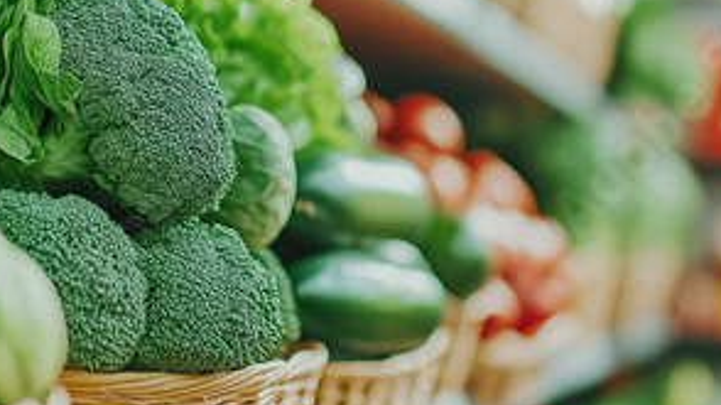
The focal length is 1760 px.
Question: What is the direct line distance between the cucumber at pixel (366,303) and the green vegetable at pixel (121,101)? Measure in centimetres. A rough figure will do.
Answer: 29cm

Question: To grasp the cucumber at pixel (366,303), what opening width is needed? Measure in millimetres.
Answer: 76mm

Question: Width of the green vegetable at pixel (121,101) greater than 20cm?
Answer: No

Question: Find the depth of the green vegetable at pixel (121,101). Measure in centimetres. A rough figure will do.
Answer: 108cm

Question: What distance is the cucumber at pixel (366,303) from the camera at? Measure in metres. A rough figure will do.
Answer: 1.26m

